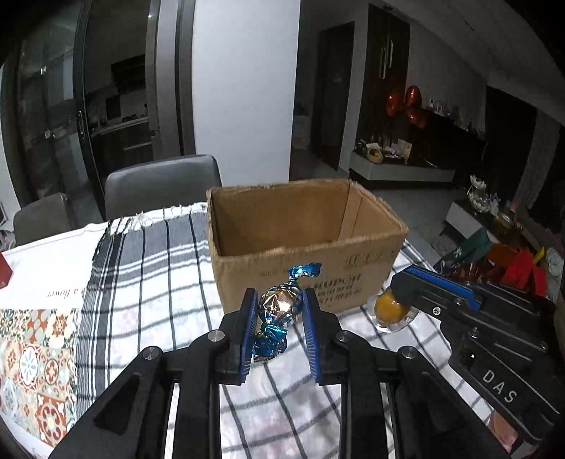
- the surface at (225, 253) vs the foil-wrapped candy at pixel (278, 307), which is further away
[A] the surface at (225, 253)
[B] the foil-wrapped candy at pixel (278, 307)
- A
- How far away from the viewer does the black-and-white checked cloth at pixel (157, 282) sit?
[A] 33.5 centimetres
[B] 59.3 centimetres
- A
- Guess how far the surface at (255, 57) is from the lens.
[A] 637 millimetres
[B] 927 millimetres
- B
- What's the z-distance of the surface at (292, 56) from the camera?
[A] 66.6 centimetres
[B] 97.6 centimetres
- B
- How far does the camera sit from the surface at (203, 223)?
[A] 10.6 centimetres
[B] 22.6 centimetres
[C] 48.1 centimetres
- C
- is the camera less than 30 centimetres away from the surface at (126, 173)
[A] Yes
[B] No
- B
